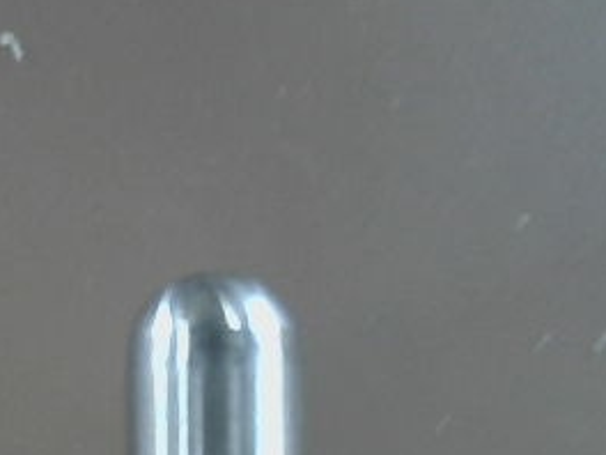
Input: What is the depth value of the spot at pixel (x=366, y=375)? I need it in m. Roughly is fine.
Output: 0.23 m
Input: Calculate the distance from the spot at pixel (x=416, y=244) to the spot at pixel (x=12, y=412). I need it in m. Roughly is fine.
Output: 0.09 m
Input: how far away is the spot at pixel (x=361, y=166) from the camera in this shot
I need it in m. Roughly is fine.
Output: 0.24 m
